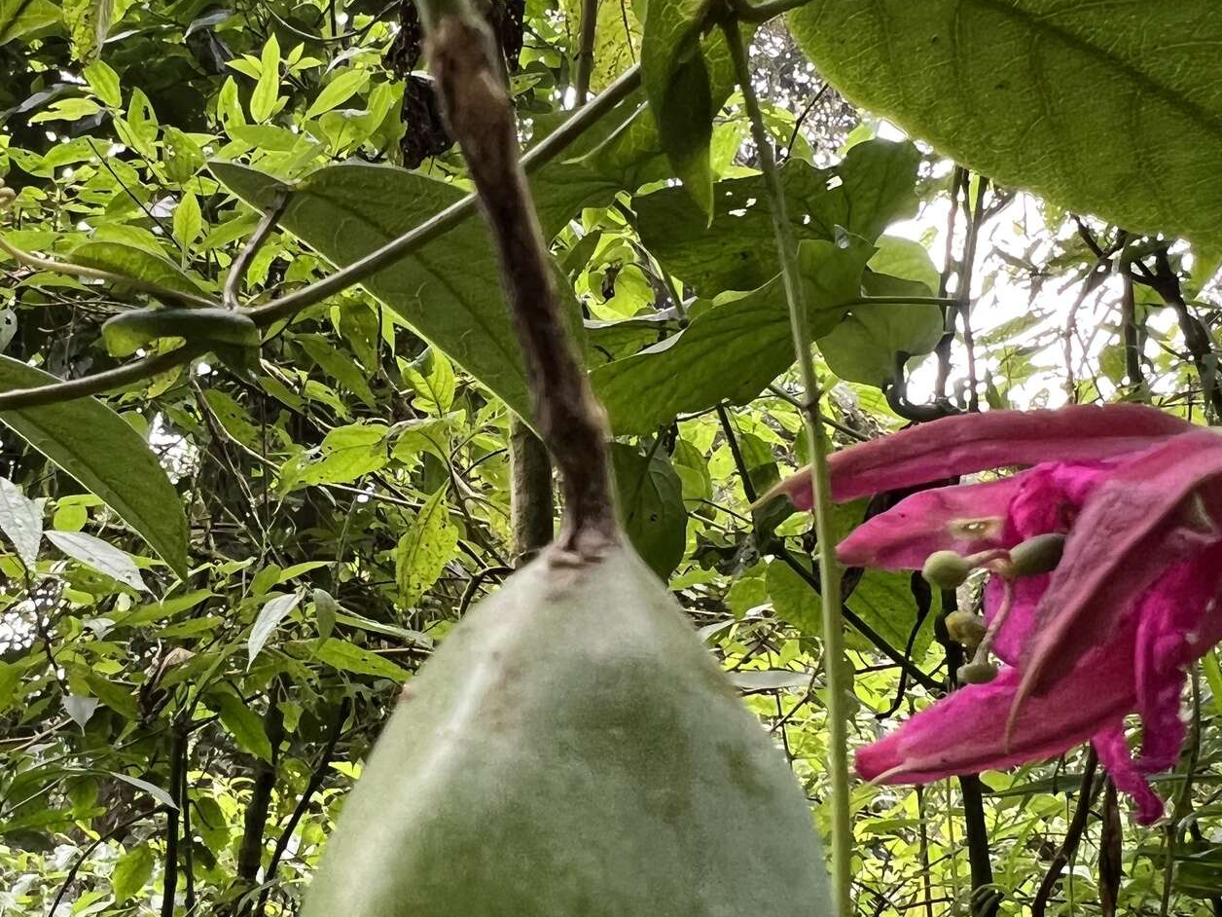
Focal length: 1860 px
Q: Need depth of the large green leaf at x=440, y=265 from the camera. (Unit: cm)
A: 31.6 cm.
